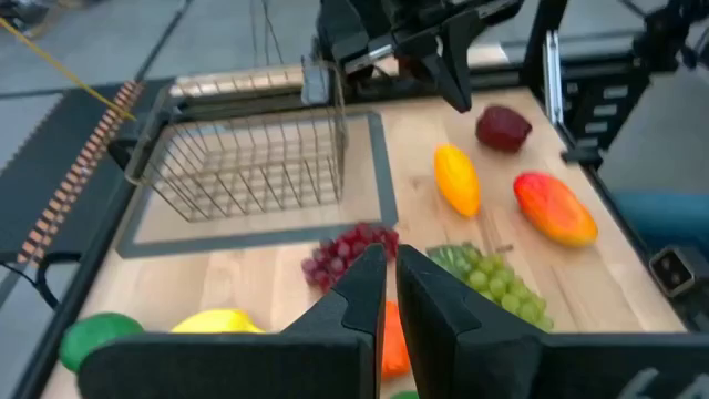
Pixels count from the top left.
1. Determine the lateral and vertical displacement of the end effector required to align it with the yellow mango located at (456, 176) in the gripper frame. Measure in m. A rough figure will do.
Move the gripper 0.13 m right and 0.08 m down.
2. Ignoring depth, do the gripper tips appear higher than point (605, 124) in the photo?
No.
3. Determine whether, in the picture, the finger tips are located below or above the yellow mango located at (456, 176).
In the picture, the finger tips are below the yellow mango located at (456, 176).
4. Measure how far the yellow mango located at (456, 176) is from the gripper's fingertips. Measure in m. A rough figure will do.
0.41 m away.
